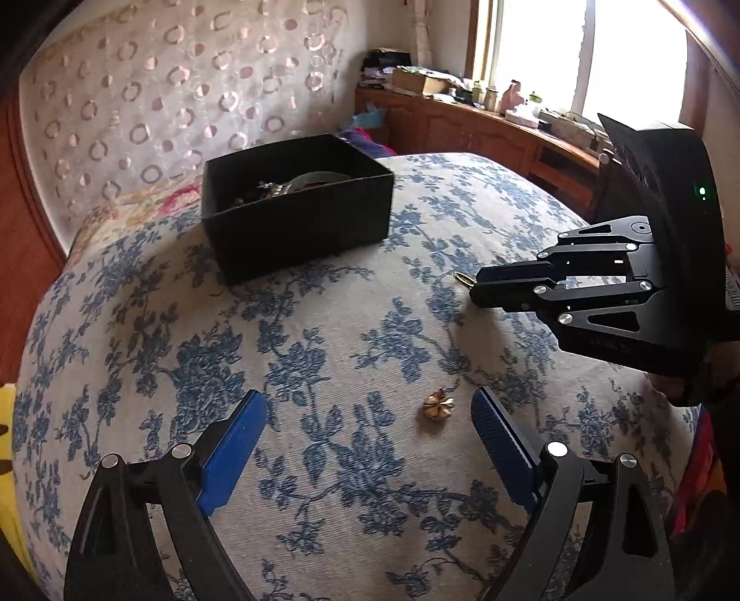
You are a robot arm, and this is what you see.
- i need the depth for the spot at pixel (400, 202)
Answer in mm. Just the number.
= 262
- Give the depth of the spot at pixel (238, 413) relative to the camera. Answer in mm. Just the number.
= 90
- If you measured from the camera, would the spot at pixel (483, 112) or the spot at pixel (320, 529) be closer?
= spot at pixel (320, 529)
- The spot at pixel (144, 254) or the spot at pixel (497, 280): which one is farther away from the camera?
= spot at pixel (144, 254)
- Need depth of the spot at pixel (295, 285) from the camera. Answer in mm. Just the number.
= 184
- What's the spatial distance between the spot at pixel (144, 254) and the spot at pixel (497, 280) in mm? Just the number.
= 301
- Tell me the distance between the spot at pixel (238, 413) and the spot at pixel (295, 285). Answer in mm. Just the number.
= 109
